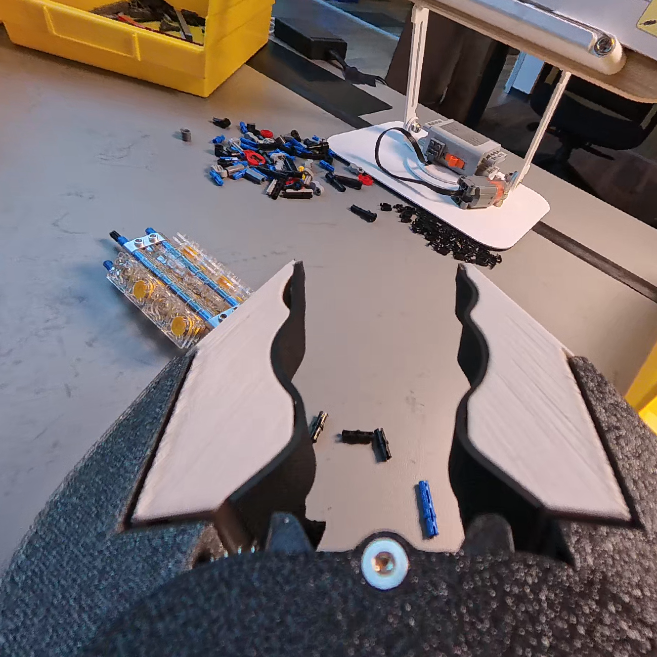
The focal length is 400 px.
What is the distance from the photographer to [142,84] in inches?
16.86

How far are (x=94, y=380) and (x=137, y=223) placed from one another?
0.412 feet

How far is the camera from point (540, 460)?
0.07m

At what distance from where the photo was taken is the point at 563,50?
0.822ft

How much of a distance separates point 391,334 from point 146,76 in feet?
1.24

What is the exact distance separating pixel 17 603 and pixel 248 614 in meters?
0.03

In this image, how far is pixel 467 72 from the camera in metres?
2.22

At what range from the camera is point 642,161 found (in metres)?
2.72

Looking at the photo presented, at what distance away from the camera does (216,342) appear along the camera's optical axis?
0.10m

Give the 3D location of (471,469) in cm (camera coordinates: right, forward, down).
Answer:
(2.6, 6.9, 2.5)

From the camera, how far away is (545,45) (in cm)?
25.9

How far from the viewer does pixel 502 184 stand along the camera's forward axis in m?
0.37

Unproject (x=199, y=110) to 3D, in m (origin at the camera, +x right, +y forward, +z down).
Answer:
(-0.126, 0.416, -0.222)

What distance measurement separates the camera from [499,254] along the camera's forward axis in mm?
339

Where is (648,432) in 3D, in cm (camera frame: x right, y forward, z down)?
(6.0, 6.8, 1.9)

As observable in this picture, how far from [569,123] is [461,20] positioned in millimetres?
1683

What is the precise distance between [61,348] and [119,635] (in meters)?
0.20
